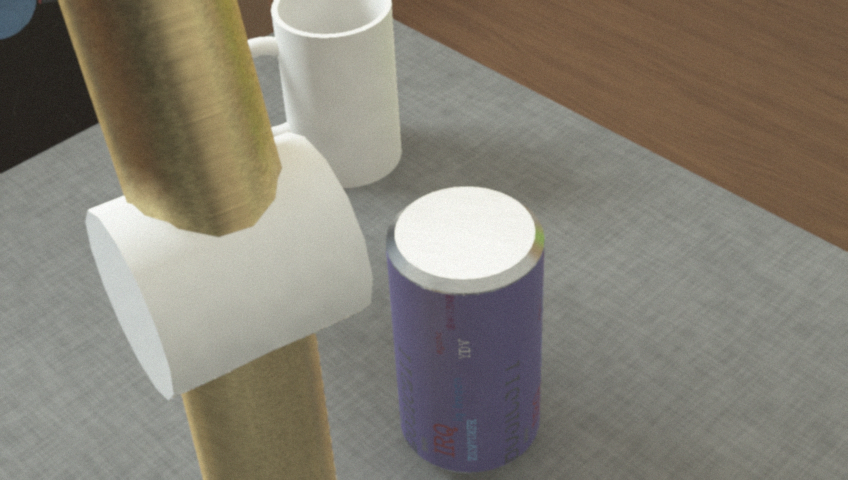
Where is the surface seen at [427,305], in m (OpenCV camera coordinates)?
(0.001, 0.026, 0.507)

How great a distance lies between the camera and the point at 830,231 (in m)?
1.86

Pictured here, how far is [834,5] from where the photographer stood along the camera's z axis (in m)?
2.33

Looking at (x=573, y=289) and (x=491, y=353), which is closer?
(x=491, y=353)

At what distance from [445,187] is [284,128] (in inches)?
3.96

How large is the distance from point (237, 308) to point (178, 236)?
0.090 ft

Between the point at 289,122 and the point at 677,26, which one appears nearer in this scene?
the point at 289,122

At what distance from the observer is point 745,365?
620 mm

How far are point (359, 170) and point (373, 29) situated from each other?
0.09 meters

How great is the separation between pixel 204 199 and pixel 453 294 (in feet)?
0.51

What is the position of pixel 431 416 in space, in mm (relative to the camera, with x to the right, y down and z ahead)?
(3, 78, 553)

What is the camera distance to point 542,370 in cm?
62.3

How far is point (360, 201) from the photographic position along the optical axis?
2.389 ft

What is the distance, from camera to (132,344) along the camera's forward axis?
412mm

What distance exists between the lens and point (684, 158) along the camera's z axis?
2007 millimetres

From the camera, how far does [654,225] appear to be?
2.301ft

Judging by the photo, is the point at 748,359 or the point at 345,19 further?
the point at 345,19
